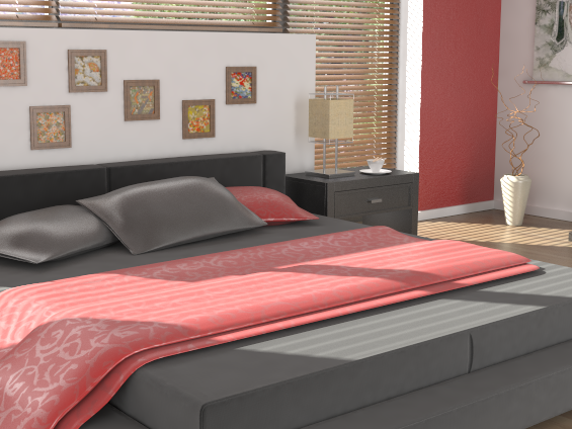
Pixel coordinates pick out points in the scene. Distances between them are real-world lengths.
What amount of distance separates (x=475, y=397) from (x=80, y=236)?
1.70 meters

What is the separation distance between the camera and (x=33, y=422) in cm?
218

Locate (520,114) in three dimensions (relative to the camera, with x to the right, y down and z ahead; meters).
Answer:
(1.61, -0.69, 6.22)

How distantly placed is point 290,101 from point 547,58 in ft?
6.58

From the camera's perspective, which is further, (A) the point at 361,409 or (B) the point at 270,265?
(B) the point at 270,265

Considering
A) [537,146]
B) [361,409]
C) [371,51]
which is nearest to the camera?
[361,409]

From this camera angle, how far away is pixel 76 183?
4.04m

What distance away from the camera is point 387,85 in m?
5.91

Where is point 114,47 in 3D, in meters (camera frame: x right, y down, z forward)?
(-0.82, -0.81, 4.27)

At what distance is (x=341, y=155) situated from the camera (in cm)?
571

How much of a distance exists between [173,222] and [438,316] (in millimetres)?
1327

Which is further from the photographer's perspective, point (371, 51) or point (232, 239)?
point (371, 51)

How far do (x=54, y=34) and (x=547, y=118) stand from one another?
346 cm

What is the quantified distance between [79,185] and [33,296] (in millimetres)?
1349

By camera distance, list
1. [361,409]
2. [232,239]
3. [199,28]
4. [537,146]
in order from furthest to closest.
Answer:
[537,146]
[199,28]
[232,239]
[361,409]

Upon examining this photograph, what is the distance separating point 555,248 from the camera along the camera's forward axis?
5.16 metres

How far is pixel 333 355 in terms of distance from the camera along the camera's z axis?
2342mm

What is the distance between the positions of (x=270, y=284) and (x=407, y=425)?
0.77 meters

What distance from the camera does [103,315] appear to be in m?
2.50

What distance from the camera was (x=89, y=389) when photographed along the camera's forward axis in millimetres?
2195

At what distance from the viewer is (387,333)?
2.53 m

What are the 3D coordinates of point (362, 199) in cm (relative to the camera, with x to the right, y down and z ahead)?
(41, -8, 487)

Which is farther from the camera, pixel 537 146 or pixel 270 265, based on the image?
pixel 537 146
